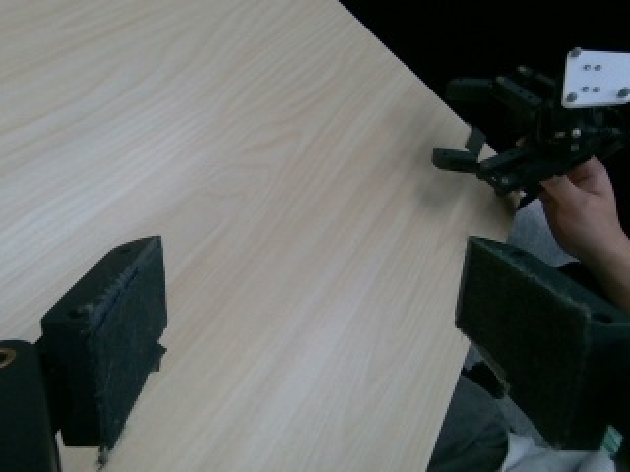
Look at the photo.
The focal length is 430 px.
How long would a straight line from point 457,429 to point 170,101 be in centimetres? -> 41.8 centimeters.
How long would a straight line from point 349,219 to point 249,150 be in centimetres? -> 10.6 centimeters.
How long would a straight line from point 138,54 to point 325,109 be in centimetres? -> 18.2 centimeters.
Point 457,429 is further than point 349,219 by how much in centimetres? -> 6.6 centimeters.
Quick one: depth of point 532,299 in centimetres? -> 8.0 centimeters.
am i right that point 170,101 is further from camera than point 325,109 -> No.
